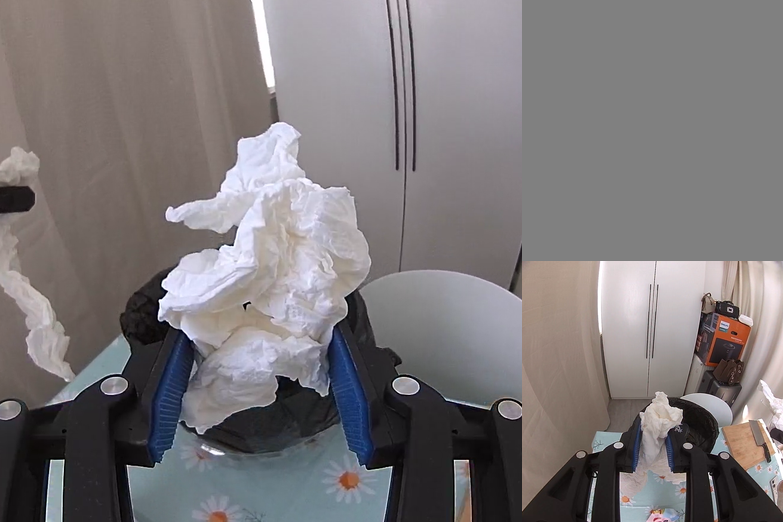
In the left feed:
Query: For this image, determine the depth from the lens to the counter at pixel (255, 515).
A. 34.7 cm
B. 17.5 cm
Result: A. 34.7 cm
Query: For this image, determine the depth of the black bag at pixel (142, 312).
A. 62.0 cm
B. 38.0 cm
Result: B. 38.0 cm
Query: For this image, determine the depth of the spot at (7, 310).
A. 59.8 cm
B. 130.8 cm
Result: A. 59.8 cm
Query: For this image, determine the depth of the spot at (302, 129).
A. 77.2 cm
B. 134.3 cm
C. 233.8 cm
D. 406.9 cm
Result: B. 134.3 cm
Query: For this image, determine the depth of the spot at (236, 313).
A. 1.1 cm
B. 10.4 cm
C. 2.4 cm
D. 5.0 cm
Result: B. 10.4 cm
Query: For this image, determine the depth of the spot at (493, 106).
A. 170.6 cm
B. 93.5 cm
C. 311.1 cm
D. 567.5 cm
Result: B. 93.5 cm
